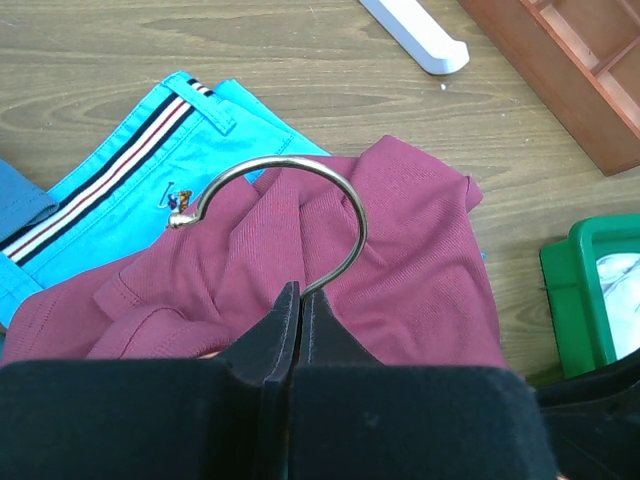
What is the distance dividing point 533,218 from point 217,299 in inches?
11.60

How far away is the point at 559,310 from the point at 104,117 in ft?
1.328

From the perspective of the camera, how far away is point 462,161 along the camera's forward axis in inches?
14.02

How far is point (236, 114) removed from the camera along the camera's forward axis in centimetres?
28.3

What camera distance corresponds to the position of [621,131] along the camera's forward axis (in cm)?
34.6

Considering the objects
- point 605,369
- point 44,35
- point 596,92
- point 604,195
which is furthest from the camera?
point 604,195

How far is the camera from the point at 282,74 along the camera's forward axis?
13.25 inches

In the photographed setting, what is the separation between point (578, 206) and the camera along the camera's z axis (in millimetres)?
373

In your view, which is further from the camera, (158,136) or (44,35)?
(44,35)

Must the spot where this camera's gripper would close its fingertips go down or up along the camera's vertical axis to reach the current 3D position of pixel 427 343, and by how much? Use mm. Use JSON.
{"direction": "down", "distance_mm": 47}

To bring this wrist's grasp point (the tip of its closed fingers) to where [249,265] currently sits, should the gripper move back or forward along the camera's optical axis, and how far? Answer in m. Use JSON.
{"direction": "forward", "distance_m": 0.081}

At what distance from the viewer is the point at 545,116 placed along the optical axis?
1.256 ft

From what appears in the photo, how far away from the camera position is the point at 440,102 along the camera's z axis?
0.362 meters

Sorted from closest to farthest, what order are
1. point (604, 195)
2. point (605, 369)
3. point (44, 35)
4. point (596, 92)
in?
1. point (605, 369)
2. point (44, 35)
3. point (596, 92)
4. point (604, 195)

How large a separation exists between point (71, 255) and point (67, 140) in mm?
105

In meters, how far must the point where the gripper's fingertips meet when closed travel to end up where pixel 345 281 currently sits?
0.120

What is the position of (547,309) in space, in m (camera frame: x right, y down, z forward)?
(0.201, 0.058, 0.347)

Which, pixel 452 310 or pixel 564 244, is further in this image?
pixel 564 244

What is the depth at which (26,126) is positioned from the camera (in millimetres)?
291

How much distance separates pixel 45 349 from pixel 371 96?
305 millimetres

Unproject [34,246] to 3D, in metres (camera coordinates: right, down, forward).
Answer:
(-0.177, 0.001, 0.238)

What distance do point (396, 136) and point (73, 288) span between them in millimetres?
272

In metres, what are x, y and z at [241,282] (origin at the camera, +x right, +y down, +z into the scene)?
(-0.048, 0.022, 0.231)

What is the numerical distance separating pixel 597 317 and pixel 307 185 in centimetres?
23.4

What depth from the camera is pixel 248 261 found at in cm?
23.1

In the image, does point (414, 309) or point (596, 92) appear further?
point (596, 92)

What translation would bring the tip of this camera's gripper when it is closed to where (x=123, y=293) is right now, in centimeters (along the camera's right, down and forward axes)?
(-10.6, 0.9, 7.1)
